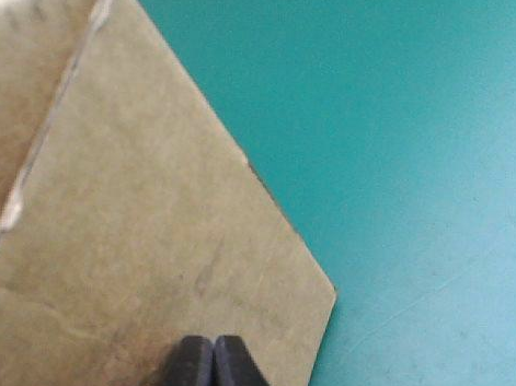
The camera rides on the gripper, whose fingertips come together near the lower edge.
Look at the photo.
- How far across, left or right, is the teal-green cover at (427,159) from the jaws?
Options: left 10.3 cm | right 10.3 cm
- right 10.3 cm
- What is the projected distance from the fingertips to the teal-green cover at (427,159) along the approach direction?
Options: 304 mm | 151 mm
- 151 mm
